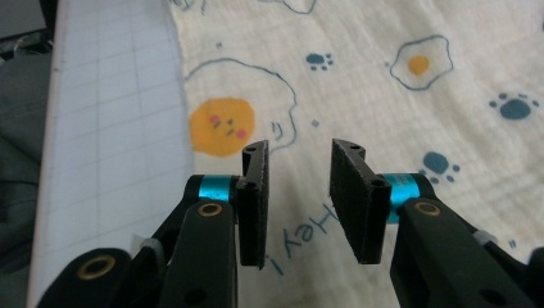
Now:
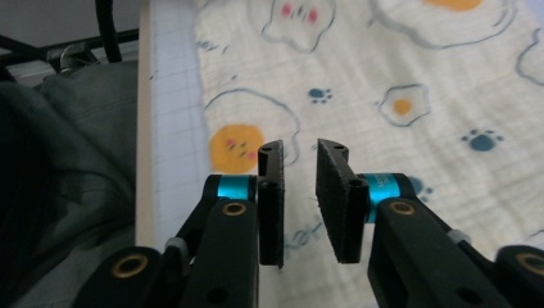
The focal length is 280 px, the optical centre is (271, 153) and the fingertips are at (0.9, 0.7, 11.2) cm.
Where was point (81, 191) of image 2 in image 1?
[6, 205]
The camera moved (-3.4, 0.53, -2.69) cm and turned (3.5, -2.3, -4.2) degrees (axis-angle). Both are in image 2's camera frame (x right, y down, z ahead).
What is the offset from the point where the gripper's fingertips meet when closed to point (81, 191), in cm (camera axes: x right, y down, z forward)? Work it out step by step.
Same point in image 1: (6, 205)
Lens distortion: small
Corrected for the turn = (6, 205) rotated by (-3.5, 2.3, 4.2) degrees = (20, 202)
Parallax in x = 20 - 81 = -61 px
Pixels from centre = 20 - 271 = -251 px
Depth = (focal length × move right - pixels from centre × move ahead) / parallax = (280 × (-3.4) - (-251) × (-2.69)) / (-61) = (-952 - 675.19) / (-61) = -1627.19 / (-61) = 26.7 cm
Right of the camera ≈ -18.3 cm
Down from the camera ≈ 3.7 cm
Offset = (right, down, depth) - fingertips = (-18.3, 3.7, 26.7) - (0.9, 0.7, 11.2) = (-19.2, 3.0, 15.5) cm
Between the fingers? no
